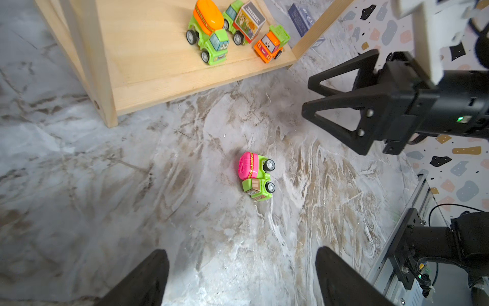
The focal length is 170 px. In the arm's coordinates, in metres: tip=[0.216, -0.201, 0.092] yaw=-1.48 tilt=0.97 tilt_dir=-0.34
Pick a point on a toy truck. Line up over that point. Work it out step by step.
Toy truck: at (206, 33)
Spot straight below the gripper: (196, 246)
Offset right in the picture ≈ -0.024 m, ignoring height (the point only appears right of the landing spot because of the viewpoint)
Offset up in the picture ≈ 0.194 m
Picture right, in the arm's axes = (cos(yaw), sin(yaw)) = (cos(-1.48), sin(-1.48)) = (0.091, -0.996)
Picture up, in the arm's axes = (-sin(yaw), cos(yaw)) = (0.996, 0.091)
Move = offset right · picture right + offset up · picture up = -0.024 · (0.091, -0.996) + 0.194 · (0.996, 0.091) = (0.191, 0.042) m
New position = tip + move = (0.216, -0.201) + (0.191, 0.042) = (0.407, -0.159) m
Distance to move = √(0.191² + 0.042²) = 0.196 m
Lined up before the move (within 0.02 m)? 0.196 ≥ 0.02, so no
